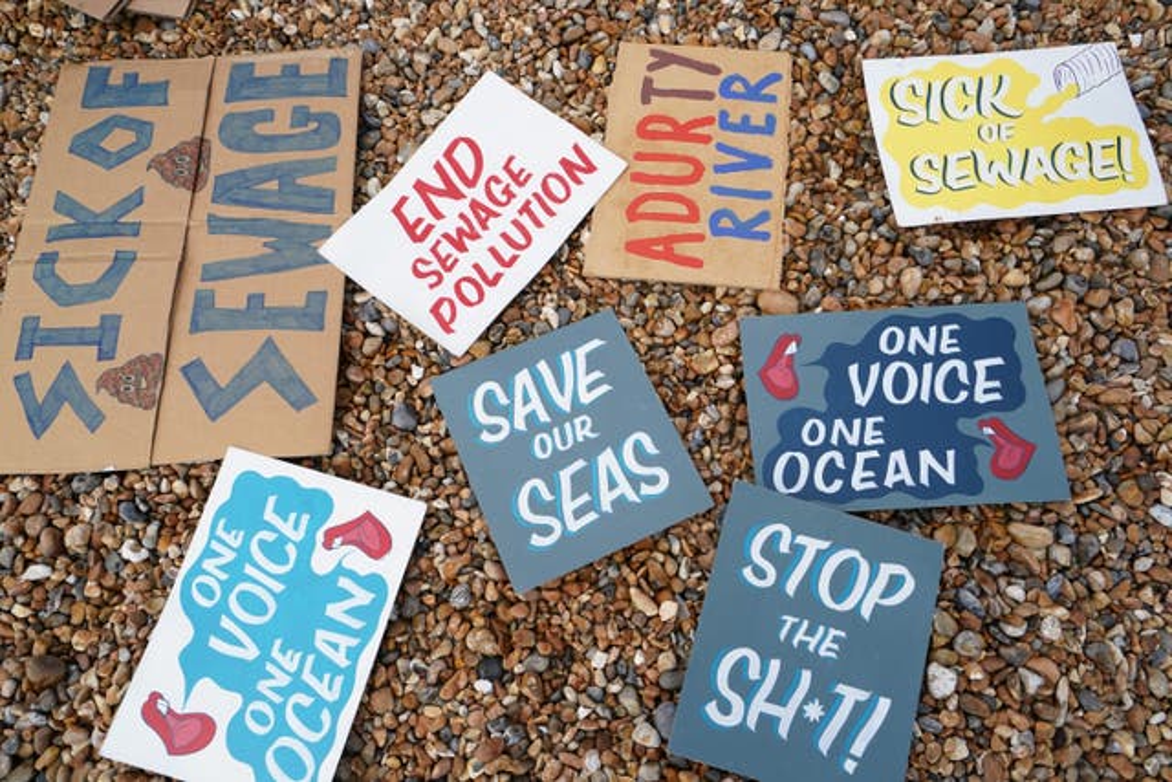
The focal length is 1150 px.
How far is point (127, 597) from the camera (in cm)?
219.8
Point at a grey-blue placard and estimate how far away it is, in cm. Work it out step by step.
Pixel: (901, 407)
Edge pixels: (748, 392), (1052, 422)
Size in pixels = √((1052 - 748)² + (422 - 392)²) = 305 px
Real size ≈ 58.3 cm
Distance from the camera = focal length × real size / size in pixels = 1150 × 58.3 / 305 = 219.8 cm
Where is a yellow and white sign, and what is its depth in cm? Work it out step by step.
Pixel: (1009, 136)
Edge pixels: (874, 129), (1149, 140)
Size in pixels = √((1149 - 874)² + (140 - 129)²) = 275 px
Real size ≈ 56.7 cm
Distance from the camera = focal length × real size / size in pixels = 1150 × 56.7 / 275 = 237.1 cm
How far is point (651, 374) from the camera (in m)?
2.276
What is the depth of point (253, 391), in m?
2.290
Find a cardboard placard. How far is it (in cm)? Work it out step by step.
Pixel: (264, 262)
Edge pixels: (217, 456), (297, 54)
Size in pixels = √((297 - 217)² + (456 - 54)²) = 410 px
Real size ≈ 84.8 cm
Distance from the camera = focal length × real size / size in pixels = 1150 × 84.8 / 410 = 237.9 cm
